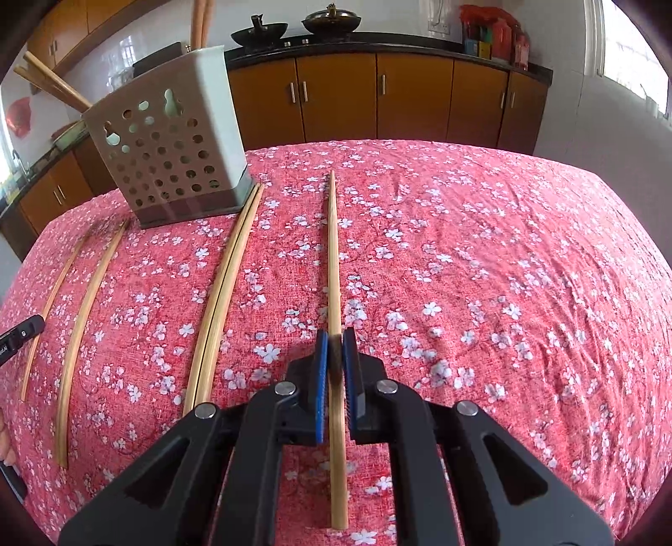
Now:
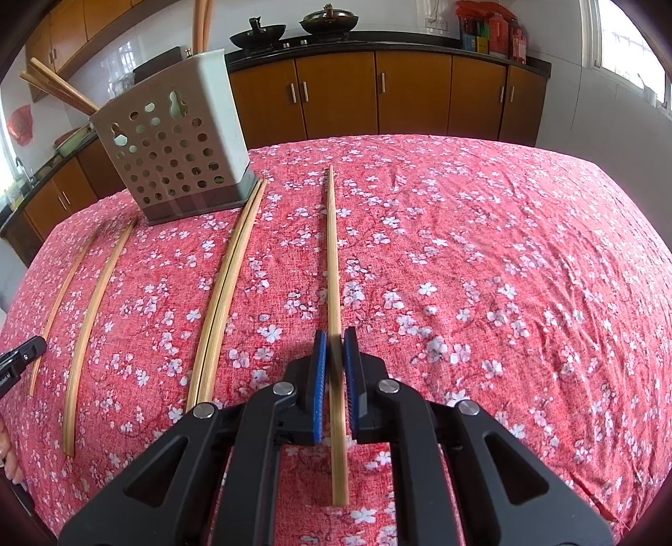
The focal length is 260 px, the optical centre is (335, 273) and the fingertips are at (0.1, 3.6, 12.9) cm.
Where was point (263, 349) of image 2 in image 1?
[260, 370]
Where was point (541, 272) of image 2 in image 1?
[545, 290]
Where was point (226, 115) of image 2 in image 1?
[223, 115]
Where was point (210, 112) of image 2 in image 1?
[207, 111]
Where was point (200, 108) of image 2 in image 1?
[196, 107]
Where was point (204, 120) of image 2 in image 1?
[200, 120]
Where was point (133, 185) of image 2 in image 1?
[125, 186]
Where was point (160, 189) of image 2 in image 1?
[153, 191]
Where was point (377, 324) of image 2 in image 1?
[380, 346]
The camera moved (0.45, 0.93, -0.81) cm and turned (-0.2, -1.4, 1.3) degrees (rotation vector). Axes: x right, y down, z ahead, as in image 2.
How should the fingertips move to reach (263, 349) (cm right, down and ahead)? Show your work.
Match in image 1: (260, 370)
Lens distortion: too large to triangulate
Depth ~ 13.3 cm
Right of the camera ~ -3.9 cm
Down from the camera ~ 4.2 cm
Offset = (right, down, depth) - fingertips = (-3.9, 4.2, 13.3) - (0.1, 3.6, 12.9) = (-4.0, 0.6, 0.4) cm
Would the fingertips close on that exact spot? maybe
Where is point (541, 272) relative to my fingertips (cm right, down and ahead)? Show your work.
Match in image 1: (545, 290)
Lens distortion: too large to triangulate
Depth ~ 14.6 cm
Right of the camera ~ 15.0 cm
Down from the camera ~ 0.0 cm
Offset = (right, down, depth) - fingertips = (15.0, 0.0, 14.6) - (0.1, 3.6, 12.9) = (14.9, -3.6, 1.7) cm
Would the fingertips close on that exact spot? no
